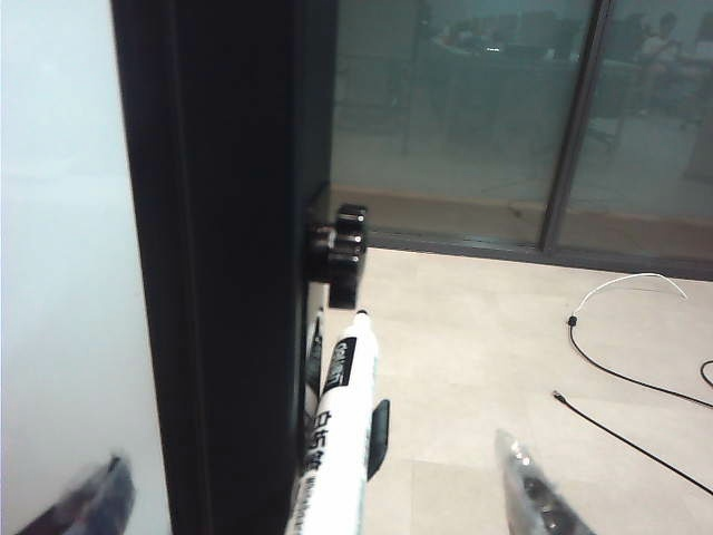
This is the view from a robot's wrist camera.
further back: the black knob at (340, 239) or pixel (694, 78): Pixel (694, 78).
